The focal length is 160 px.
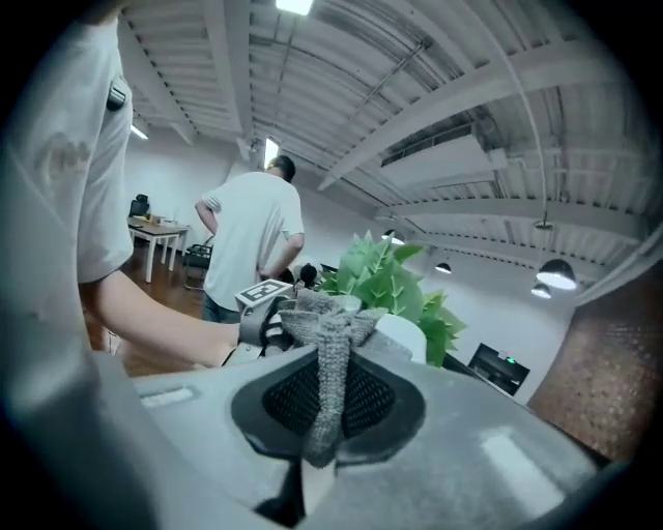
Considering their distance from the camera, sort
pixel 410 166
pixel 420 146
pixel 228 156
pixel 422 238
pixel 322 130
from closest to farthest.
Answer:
pixel 420 146
pixel 410 166
pixel 322 130
pixel 228 156
pixel 422 238

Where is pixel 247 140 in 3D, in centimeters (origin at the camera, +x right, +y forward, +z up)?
(-155.1, 216.9, 229.2)

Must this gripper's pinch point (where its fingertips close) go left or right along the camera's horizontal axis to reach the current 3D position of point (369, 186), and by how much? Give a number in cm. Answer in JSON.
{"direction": "right", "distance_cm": 86.3}

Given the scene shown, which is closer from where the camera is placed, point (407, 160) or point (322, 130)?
point (407, 160)

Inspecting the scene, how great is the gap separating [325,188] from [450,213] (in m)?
2.986

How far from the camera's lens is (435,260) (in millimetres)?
5629

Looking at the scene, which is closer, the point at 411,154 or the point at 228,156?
the point at 411,154

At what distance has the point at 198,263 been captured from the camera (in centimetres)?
223.3

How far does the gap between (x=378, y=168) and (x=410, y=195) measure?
0.999m

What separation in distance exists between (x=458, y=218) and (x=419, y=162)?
2.322 meters

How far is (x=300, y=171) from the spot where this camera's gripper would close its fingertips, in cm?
432.0

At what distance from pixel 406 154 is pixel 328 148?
1.498 metres

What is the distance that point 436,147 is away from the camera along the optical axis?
3.920 ft

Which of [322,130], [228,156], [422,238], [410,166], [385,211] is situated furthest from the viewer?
[422,238]

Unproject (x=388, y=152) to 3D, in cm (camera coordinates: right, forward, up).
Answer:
(85.0, 199.5, 173.1)

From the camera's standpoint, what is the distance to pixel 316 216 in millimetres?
4071

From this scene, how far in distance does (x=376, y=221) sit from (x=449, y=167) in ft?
10.847

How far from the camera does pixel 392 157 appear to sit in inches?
73.06

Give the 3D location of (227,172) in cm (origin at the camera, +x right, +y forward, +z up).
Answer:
(-250.2, 297.9, 224.5)

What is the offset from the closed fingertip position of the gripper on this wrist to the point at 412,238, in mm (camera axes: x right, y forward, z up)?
(2835, 5051, 1050)

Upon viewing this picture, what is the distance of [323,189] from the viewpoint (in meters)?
3.904

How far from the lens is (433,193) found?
252.5 cm

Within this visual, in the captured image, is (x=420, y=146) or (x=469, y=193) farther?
(x=469, y=193)

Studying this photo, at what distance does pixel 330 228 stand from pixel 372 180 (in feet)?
5.611

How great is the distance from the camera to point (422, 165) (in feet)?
5.119

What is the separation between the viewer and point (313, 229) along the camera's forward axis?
415.3cm
